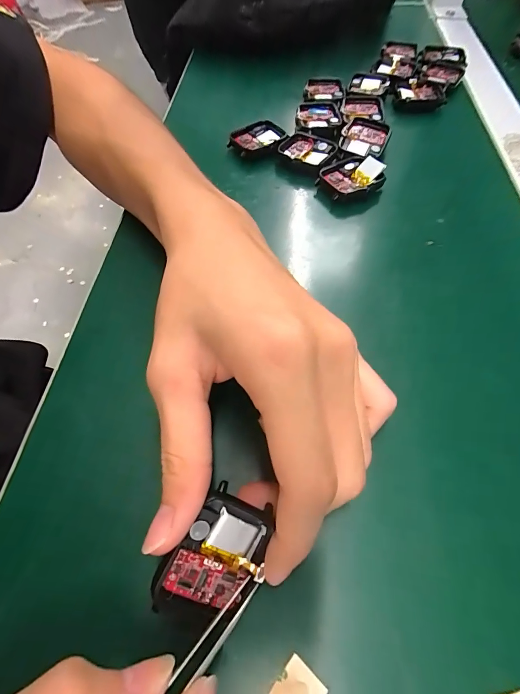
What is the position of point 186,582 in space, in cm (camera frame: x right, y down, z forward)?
(-2.7, 8.7, 12.4)

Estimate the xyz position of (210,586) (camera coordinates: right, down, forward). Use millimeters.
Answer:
(-19, 90, 127)

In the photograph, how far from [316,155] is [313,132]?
0.092 feet

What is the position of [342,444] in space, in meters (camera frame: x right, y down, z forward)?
(0.029, 0.034, 0.118)

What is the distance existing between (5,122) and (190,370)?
24.0 cm

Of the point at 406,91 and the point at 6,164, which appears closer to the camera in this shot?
the point at 6,164

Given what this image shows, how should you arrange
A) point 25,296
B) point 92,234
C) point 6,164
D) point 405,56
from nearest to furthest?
point 6,164 < point 405,56 < point 25,296 < point 92,234

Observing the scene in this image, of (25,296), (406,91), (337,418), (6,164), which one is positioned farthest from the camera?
(25,296)

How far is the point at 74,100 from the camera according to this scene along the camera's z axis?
0.24 metres

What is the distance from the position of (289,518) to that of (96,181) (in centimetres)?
27.3

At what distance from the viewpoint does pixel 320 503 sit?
109 mm

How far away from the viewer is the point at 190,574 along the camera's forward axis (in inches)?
4.91

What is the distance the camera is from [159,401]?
0.13m

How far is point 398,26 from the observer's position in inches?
17.24

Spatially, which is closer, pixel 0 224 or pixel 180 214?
pixel 180 214

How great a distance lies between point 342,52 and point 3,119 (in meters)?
0.39

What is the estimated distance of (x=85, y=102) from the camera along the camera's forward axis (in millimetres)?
240

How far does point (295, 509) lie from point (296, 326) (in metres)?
0.06

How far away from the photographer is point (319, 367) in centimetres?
11.2

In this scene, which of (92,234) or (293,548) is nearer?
(293,548)

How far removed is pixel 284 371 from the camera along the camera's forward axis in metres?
0.11

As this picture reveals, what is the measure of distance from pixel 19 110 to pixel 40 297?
43.79 inches

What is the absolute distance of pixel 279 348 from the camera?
0.346ft
